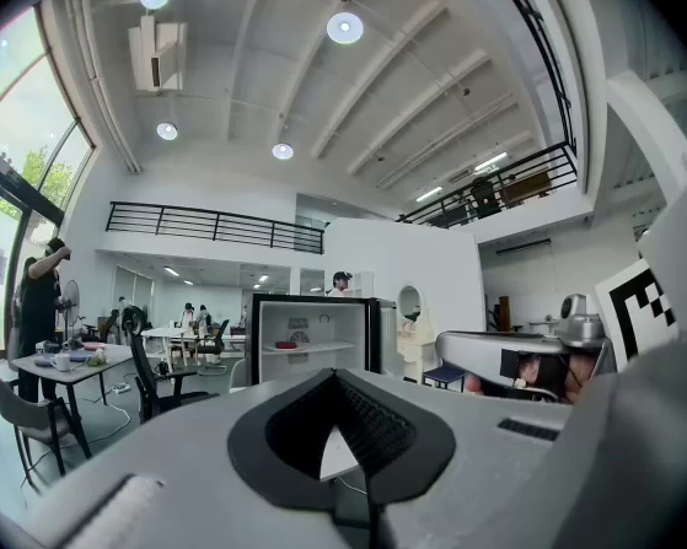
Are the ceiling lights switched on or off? Switched on
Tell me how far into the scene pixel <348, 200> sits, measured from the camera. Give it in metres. 5.86 m
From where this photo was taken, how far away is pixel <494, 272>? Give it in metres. 3.19 m
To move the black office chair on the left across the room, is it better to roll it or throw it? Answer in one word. Roll
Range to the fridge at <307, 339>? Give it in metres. 0.76 m
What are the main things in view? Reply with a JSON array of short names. ["gripper", "small cabinet with a red item inside", "tables", "chairs", "people", "standing fan", "oval mirror", "railings", "ceiling lights", "windows", "black and white marker"]
